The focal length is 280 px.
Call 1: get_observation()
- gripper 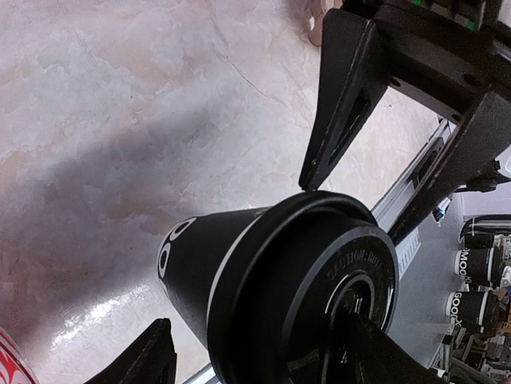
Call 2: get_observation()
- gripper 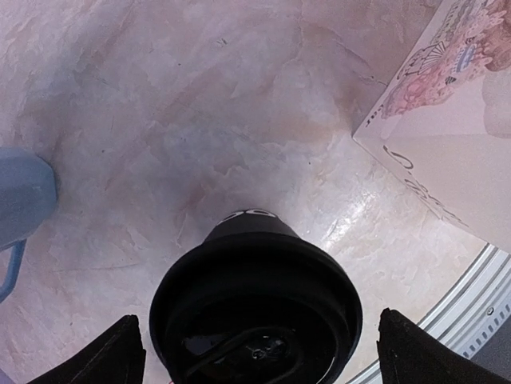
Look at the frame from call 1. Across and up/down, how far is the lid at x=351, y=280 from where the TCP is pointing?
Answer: right 1.2 in; up 0.9 in
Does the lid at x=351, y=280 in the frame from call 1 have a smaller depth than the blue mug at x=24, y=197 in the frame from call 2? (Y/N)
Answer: Y
